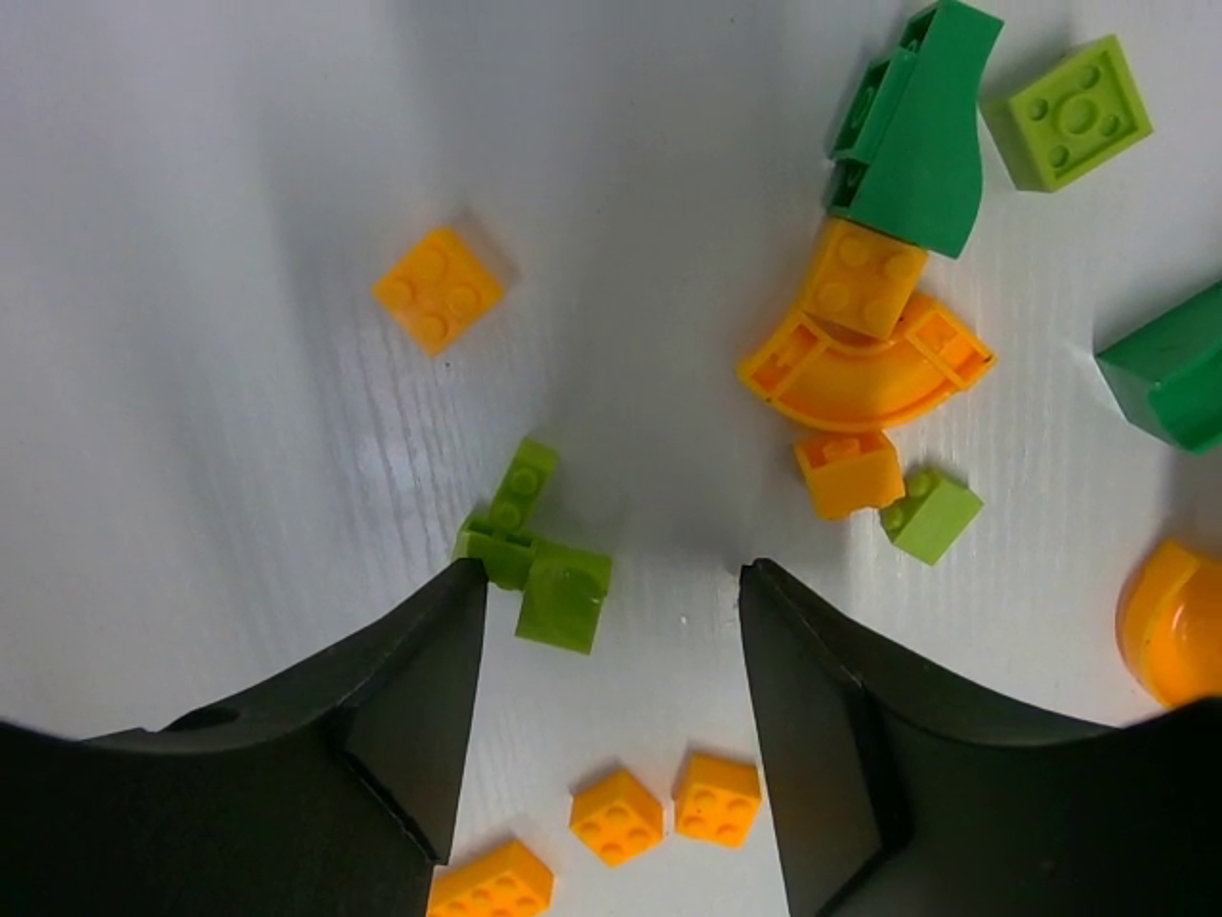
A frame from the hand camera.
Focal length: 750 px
- Trimming the picture from its right side, which would disappear sooner: the orange square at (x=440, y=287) or the small orange brick at (x=718, y=791)?
- the small orange brick
- If you cropped rows off the bottom of the photo one at a time, which of the orange square or the small orange brick at (x=718, y=791) would disappear first?
- the small orange brick
- To approach the orange square from the side away from the curved orange plastic brick at (x=842, y=383), do I come in from the left or right, in the camera view?
- left
